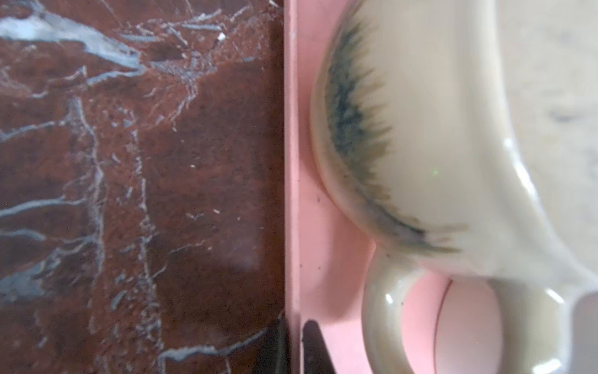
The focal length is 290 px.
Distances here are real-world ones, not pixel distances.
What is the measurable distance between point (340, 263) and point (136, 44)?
99 millimetres

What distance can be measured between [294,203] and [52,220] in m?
0.071

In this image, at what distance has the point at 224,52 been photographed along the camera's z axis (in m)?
0.101

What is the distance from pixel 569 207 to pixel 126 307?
108 millimetres

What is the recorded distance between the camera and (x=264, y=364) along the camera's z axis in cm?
7.5

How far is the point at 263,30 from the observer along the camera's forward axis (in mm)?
108

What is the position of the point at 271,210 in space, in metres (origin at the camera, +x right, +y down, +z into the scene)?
(-0.010, 0.008, 0.106)

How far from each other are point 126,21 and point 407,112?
3.54 inches

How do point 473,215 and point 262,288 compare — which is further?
point 262,288

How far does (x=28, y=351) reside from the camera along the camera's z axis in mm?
77

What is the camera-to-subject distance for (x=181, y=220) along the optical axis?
0.307ft

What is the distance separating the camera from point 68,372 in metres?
0.081

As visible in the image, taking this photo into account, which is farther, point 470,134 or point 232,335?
point 232,335

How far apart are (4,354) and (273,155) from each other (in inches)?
3.51

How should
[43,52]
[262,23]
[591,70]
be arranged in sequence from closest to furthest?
[591,70]
[43,52]
[262,23]

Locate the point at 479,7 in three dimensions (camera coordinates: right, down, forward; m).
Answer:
(0.030, -0.028, 0.046)

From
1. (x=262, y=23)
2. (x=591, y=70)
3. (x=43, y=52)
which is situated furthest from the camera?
(x=262, y=23)

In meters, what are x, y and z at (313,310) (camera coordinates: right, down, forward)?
(0.005, 0.042, 0.107)

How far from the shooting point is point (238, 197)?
10.1 cm

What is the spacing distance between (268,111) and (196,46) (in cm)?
3.2

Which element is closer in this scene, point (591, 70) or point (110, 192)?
point (591, 70)

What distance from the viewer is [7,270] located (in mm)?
76

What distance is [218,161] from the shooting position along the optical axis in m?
0.099
